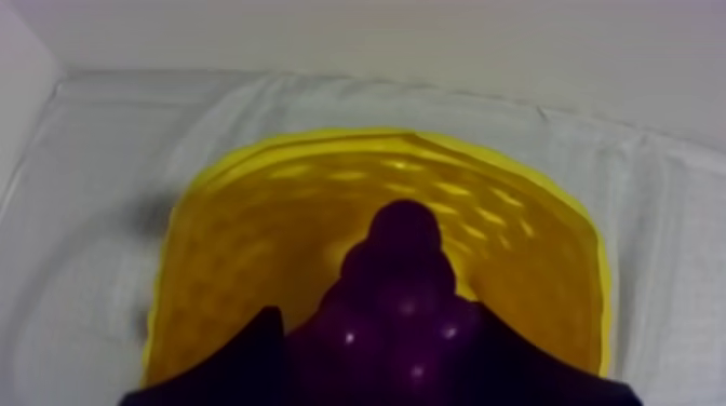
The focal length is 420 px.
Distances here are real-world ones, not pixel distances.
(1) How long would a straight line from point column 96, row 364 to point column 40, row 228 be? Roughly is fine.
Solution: Straight-line distance, point column 96, row 364 to point column 40, row 228: 5 in.
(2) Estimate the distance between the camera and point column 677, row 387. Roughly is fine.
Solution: Seen from the camera, point column 677, row 387 lies at a depth of 9 in.
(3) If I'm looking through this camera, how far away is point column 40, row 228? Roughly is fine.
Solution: Point column 40, row 228 has a depth from the camera of 11 in.
